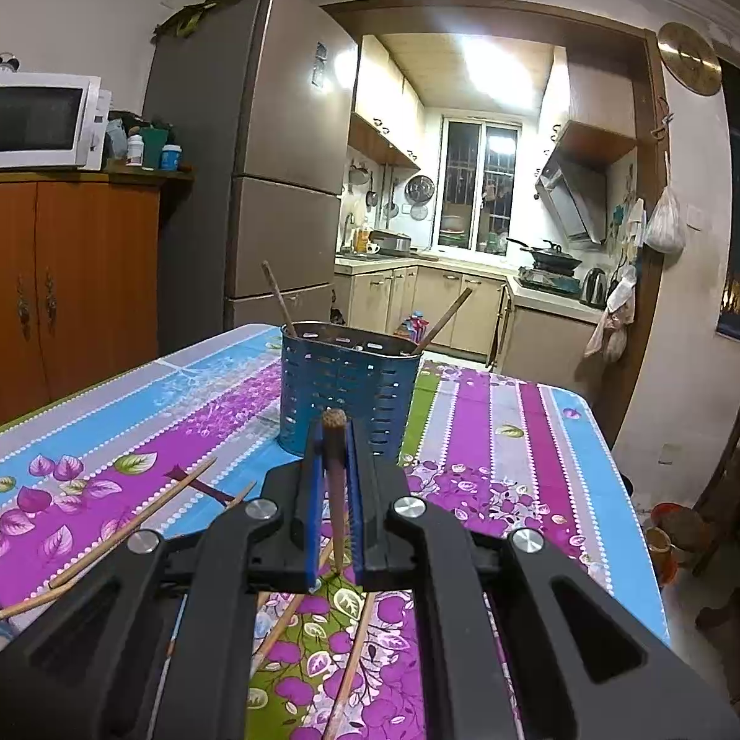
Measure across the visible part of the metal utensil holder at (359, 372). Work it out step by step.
True span ≈ 14.1 cm
Opposite edges: (281, 387), (412, 394)
Span in the image = √((412 − 281)² + (394 − 387)²) = 131 px
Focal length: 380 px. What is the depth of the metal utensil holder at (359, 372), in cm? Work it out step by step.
Depth = focal length × true span ÷ span in the image = 380 × 14.1 ÷ 131 = 40.9 cm
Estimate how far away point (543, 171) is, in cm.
231.0
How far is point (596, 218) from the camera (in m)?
1.789
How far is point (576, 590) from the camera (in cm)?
4.9
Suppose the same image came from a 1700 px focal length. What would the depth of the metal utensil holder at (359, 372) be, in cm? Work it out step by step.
Depth = focal length × true span ÷ span in the image = 1700 × 14.1 ÷ 131 = 183.0 cm
